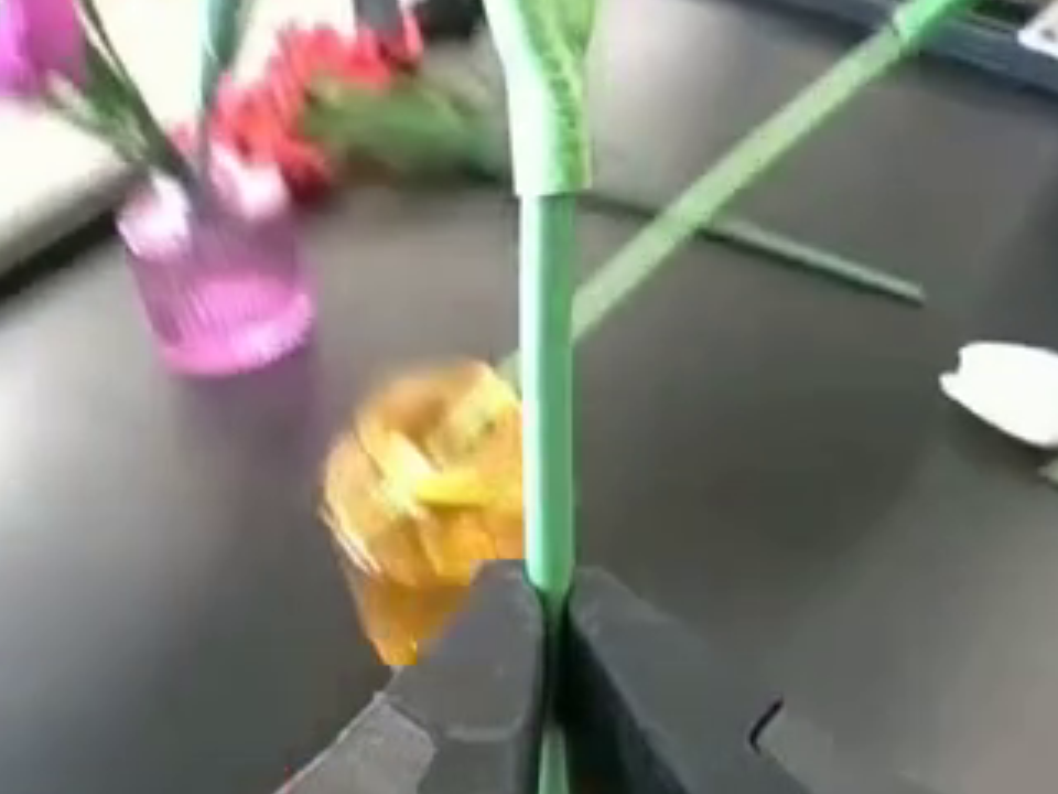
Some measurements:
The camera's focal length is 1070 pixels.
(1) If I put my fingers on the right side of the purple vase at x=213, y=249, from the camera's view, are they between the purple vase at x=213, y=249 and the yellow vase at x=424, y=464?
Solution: yes
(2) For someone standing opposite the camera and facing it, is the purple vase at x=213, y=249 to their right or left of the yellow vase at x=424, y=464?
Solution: right
